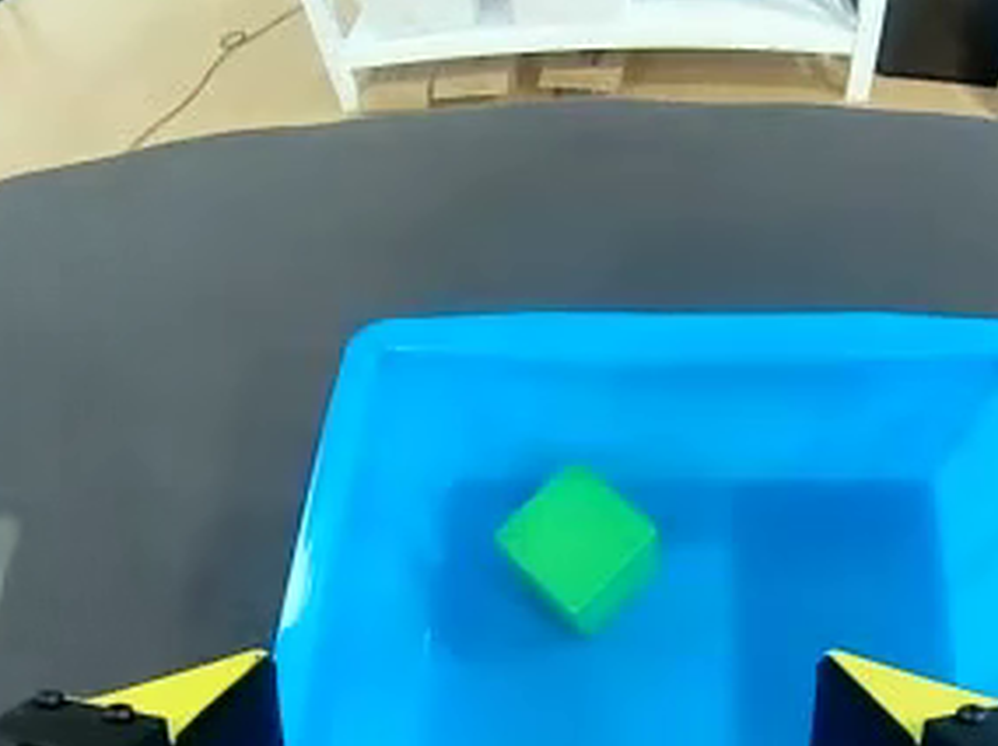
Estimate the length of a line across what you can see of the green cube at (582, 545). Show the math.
Real size ≈ 3.2 cm
Endpoints: (538, 591), (627, 501)
Size in the image = √((627 - 538)² + (591 - 501)²) = 127 px
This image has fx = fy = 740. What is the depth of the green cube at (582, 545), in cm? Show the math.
Distance = focal length × real size / size in the image = 740 × 3.2 / 127 = 18.6 cm
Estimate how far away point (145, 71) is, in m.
1.743
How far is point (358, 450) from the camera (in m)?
0.161
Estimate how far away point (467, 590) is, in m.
0.204
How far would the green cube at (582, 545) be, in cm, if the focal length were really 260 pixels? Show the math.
Distance = focal length × real size / size in the image = 260 × 3.2 / 127 = 6.6 cm
